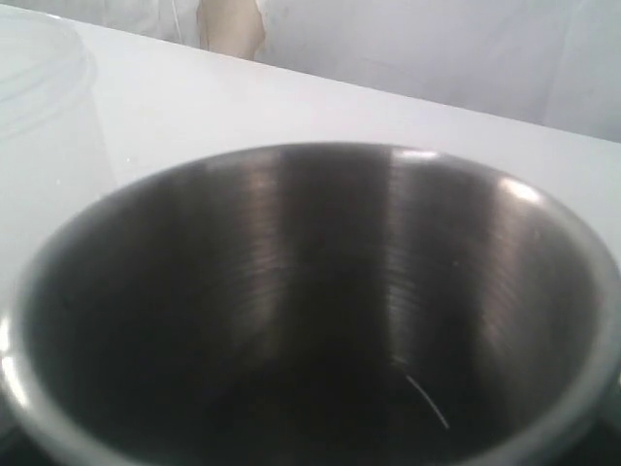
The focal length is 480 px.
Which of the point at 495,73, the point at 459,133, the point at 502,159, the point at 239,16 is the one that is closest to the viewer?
the point at 502,159

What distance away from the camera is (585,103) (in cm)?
42.4

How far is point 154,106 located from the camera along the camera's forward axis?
1.430 ft

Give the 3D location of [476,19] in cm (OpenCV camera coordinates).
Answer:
(15.3, -17.5, 43.9)

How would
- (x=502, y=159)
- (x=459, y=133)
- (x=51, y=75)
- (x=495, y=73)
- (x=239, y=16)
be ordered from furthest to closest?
(x=239, y=16)
(x=51, y=75)
(x=495, y=73)
(x=459, y=133)
(x=502, y=159)

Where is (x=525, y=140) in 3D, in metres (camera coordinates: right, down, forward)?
(0.169, -0.056, 0.376)

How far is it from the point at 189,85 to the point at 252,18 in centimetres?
14.8

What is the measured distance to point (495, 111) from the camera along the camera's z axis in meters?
0.468

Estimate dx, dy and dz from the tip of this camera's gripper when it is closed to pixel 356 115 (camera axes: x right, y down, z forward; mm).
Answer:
(40, -119, 301)

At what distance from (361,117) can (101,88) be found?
0.255 metres

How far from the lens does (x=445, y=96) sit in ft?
1.600

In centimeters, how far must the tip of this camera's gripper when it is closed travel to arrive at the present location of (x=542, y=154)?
30.2

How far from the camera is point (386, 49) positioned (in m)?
0.499

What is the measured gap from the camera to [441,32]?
0.461m

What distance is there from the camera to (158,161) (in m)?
0.354

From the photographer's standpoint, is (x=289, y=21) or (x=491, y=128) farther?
(x=289, y=21)

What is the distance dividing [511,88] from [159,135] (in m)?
0.321

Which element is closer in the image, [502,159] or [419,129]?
[502,159]

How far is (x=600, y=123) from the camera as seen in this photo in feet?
1.395

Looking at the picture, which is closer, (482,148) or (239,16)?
(482,148)

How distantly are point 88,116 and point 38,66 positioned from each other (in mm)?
162

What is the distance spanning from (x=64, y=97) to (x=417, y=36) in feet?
1.126

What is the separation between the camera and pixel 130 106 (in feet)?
1.427

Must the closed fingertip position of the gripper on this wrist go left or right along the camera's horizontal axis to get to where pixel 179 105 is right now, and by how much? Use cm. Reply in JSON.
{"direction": "left", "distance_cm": 12.1}

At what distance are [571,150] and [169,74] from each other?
38.5 centimetres

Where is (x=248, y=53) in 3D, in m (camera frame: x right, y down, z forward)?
(-0.075, -0.198, 0.601)
